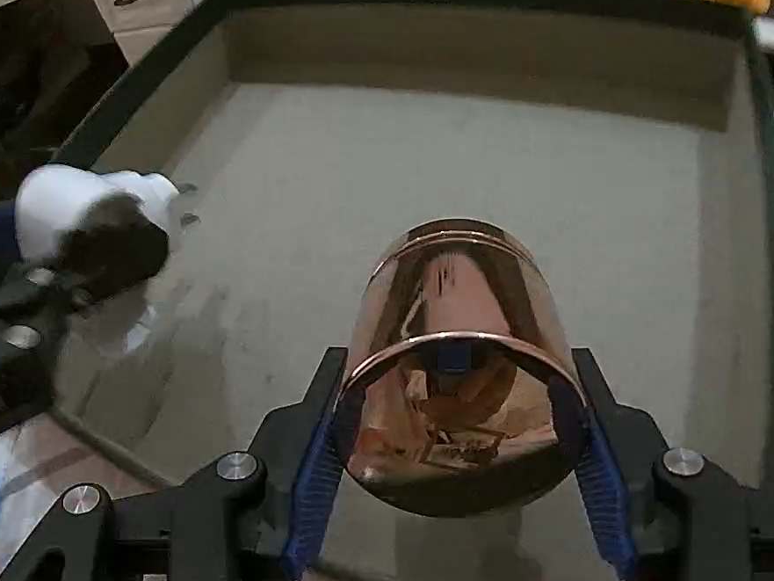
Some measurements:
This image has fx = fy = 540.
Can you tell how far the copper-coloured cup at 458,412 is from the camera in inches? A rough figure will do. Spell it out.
Four inches
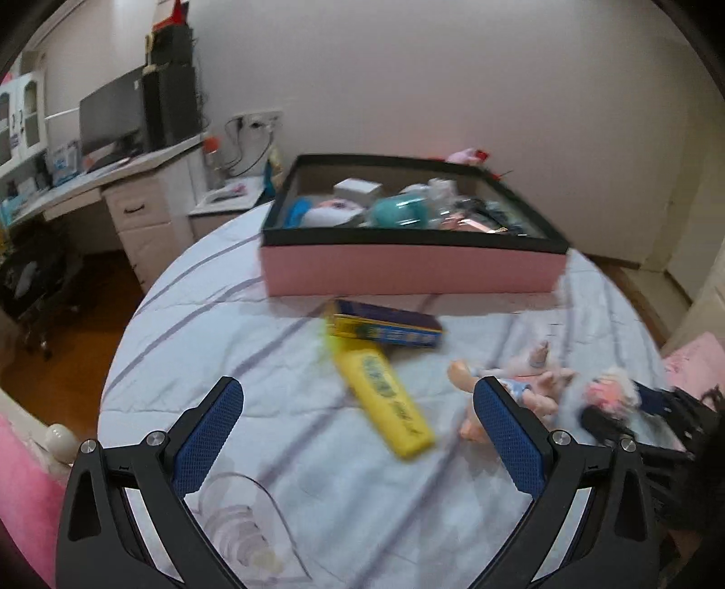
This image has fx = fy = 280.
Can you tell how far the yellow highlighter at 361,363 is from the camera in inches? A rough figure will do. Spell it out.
Six inches
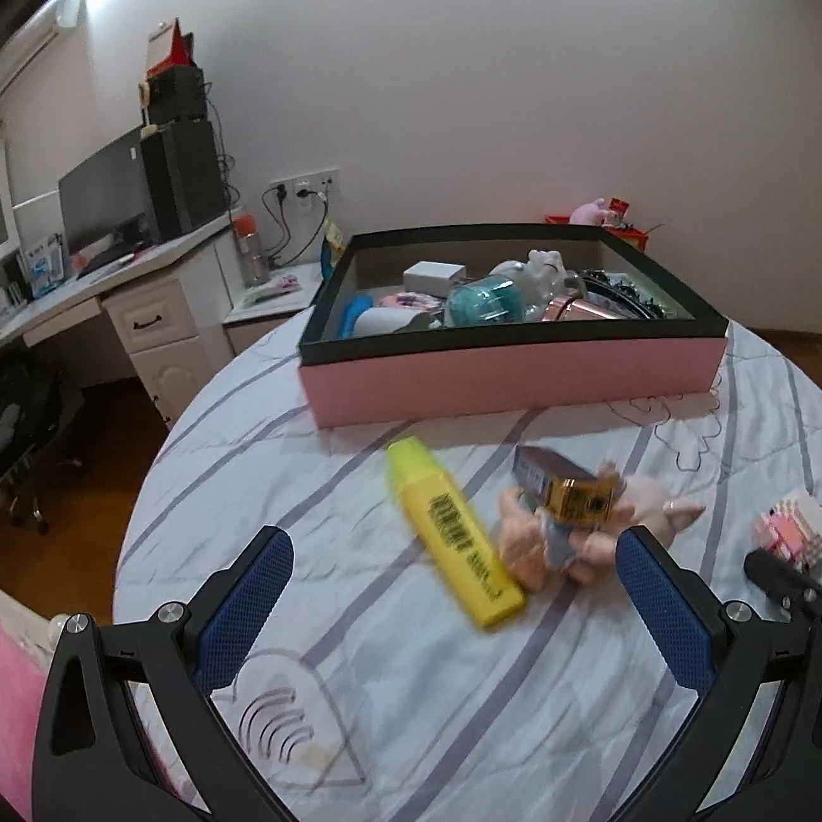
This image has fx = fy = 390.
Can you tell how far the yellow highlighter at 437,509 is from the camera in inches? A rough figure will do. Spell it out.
Seven inches
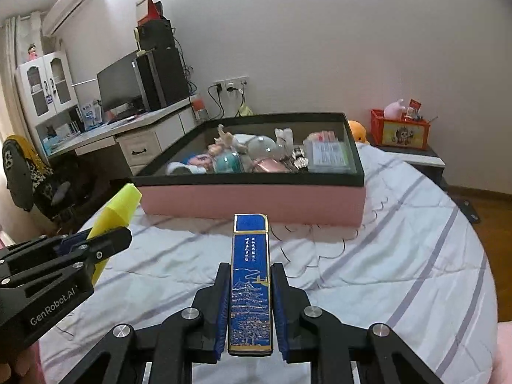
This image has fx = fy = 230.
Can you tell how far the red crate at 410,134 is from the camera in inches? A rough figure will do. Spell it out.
Thirty-six inches
